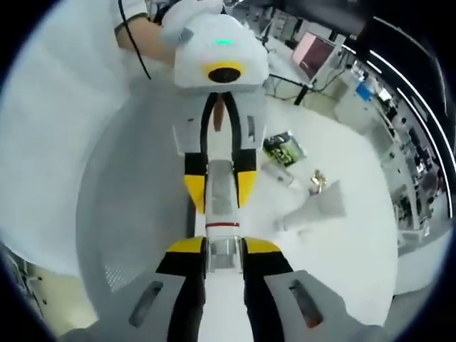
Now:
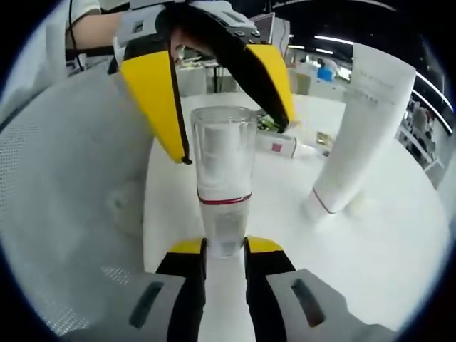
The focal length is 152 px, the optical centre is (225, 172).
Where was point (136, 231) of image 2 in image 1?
[192, 209]
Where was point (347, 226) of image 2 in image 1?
[296, 240]
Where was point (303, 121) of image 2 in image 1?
[312, 154]
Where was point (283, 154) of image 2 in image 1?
[283, 183]
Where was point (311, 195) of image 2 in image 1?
[284, 217]
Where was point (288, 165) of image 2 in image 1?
[283, 191]
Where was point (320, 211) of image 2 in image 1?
[284, 227]
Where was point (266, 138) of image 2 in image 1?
[277, 170]
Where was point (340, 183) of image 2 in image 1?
[294, 223]
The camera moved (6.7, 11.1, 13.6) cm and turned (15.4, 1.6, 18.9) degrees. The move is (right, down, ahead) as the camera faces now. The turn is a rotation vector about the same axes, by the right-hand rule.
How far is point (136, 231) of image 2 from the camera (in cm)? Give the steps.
Same point in image 1: (192, 209)
Lens distortion: too large to triangulate
Depth by eye ≈ 14.4 cm
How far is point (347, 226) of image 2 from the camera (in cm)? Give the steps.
Same point in image 1: (296, 240)
Lens distortion: too large to triangulate
Depth by eye ≈ 13.9 cm
